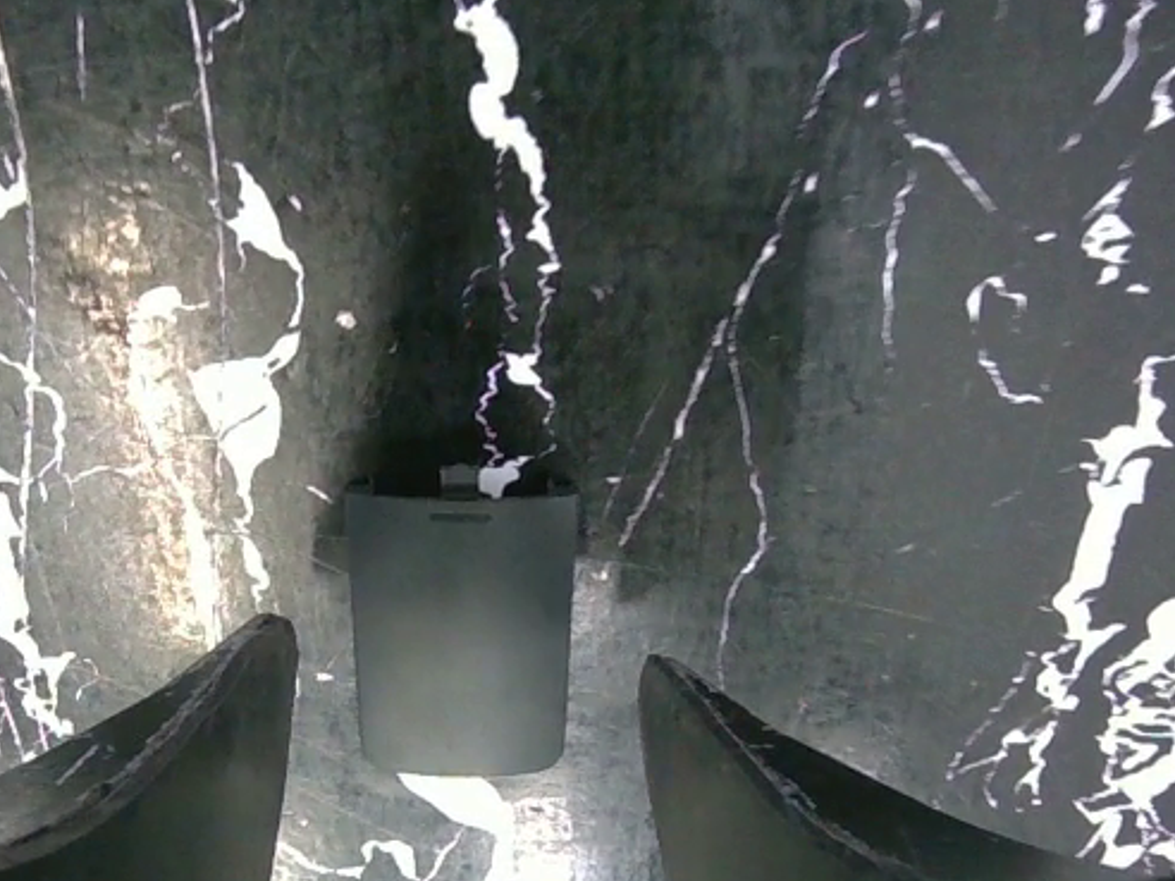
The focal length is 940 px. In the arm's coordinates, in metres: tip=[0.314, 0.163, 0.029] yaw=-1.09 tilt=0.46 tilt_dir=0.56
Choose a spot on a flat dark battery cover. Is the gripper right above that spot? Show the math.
Flat dark battery cover: at (462, 626)
Where the gripper would land: (464, 653)
Error right in the image: about 0.001 m
Error up in the image: about 0.005 m
Image right, in the arm's axes = (cos(yaw), sin(yaw)) = (cos(-1.09), sin(-1.09)) = (0.462, -0.887)
Image up, in the arm's axes = (-sin(yaw), cos(yaw)) = (0.887, 0.462)
Move = error right * image right + error up * image up = 0.001 * (0.462, -0.887) + 0.005 * (0.887, 0.462) = (0.005, 0.001) m
Target = tip + move = (0.314, 0.163) + (0.005, 0.001) = (0.319, 0.164) m
Length of the move = sqrt(0.005^2 + 0.001^2) = 0.005 m
Lined up (within 0.02 m)? 0.005 < 0.02, so yes
